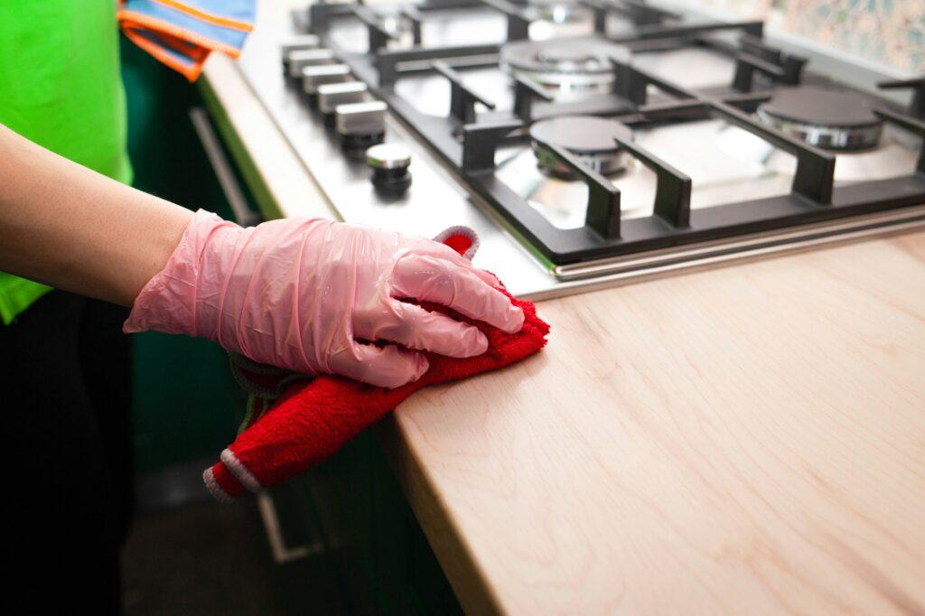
Depth-wise, of the red microfiber cloth and the round burner ring at 823,117, the nearer is the red microfiber cloth.
The depth of the burner cap at 565,62 is 979 millimetres.
A straight line from the burner cap at 565,62 to the point at 785,527 would be 506 millimetres long.
Between the pink rubber glove and the point at 785,527, the one lying at greater depth is the pink rubber glove.
The estimated depth of the point at 911,506 from the camera is 575 millimetres.
Along the camera's viewing axis, the point at 237,518 is 1451 millimetres out.
Relative to the camera, the point at 507,424 sits at a depth of 618 millimetres.
